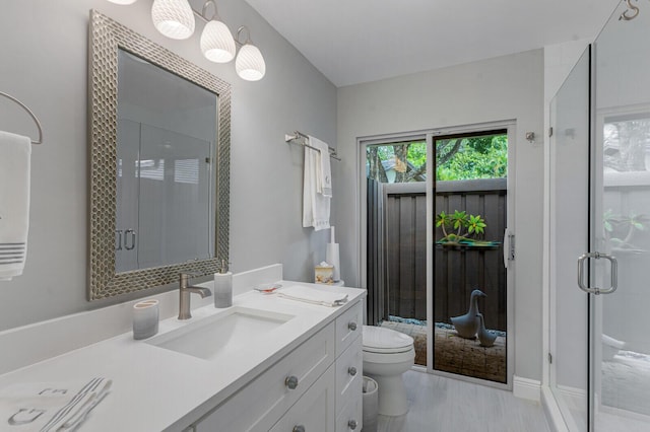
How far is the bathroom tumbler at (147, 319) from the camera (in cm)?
105.4
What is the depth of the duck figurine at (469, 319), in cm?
251.6
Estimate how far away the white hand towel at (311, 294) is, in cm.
153.0
